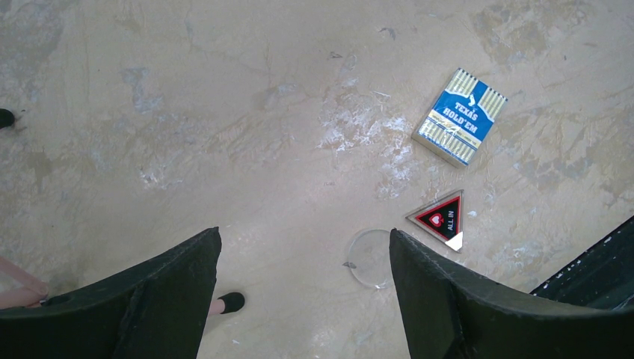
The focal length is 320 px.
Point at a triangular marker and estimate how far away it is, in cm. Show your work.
Location: (436, 217)
Opposite edges: (410, 220), (461, 221)
Size in pixels = sqrt((461 - 410)^2 + (221 - 220)^2) = 51 px
Actual size ≈ 5.7 cm
Depth = focal length * actual size / size in pixels = 320 * 5.7 / 51 = 35.8 cm
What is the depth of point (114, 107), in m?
0.359
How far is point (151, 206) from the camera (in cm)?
35.1
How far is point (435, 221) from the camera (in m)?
0.351
